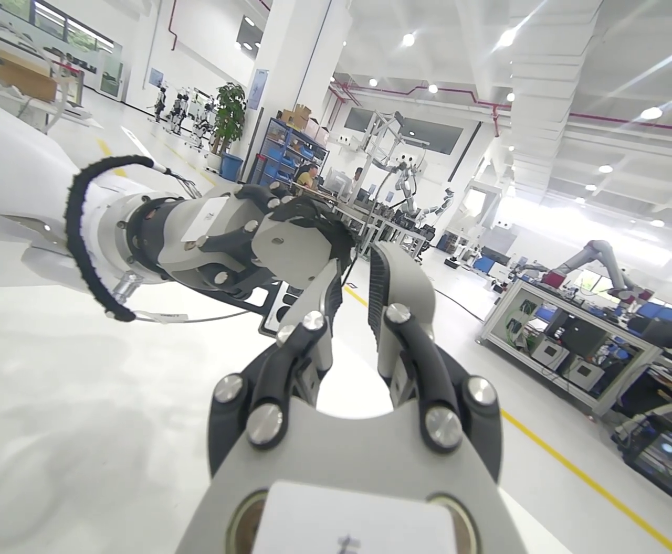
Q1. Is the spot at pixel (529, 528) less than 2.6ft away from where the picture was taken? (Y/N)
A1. Y.

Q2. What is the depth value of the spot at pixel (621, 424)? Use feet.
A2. 7.2

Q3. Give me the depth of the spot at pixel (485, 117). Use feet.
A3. 17.9

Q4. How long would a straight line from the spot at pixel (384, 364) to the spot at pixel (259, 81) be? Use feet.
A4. 19.9

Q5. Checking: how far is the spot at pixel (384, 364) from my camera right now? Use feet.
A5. 0.3

